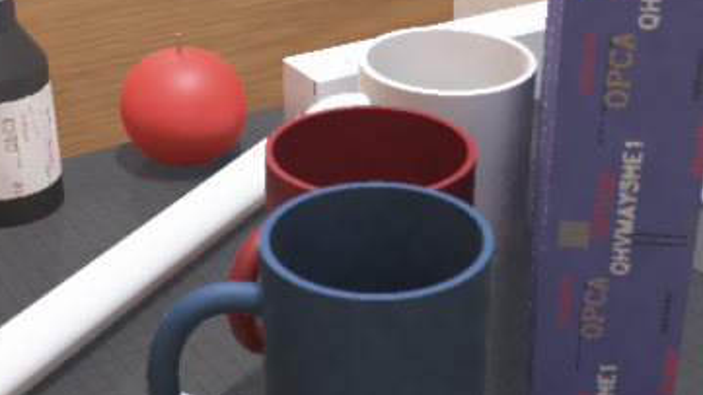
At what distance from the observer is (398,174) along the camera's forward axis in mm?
546

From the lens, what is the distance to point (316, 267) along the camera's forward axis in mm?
433

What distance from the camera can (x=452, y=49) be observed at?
603 millimetres

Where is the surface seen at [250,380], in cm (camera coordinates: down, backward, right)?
(7.2, -50.4, -3.9)

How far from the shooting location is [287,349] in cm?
38.8

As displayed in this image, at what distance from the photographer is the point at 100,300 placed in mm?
518

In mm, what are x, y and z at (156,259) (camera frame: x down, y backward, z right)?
(26, -547, -81)

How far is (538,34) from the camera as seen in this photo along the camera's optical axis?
722mm

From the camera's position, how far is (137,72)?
645 millimetres

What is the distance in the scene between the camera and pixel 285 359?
390 millimetres

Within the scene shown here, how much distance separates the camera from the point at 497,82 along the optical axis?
0.60m
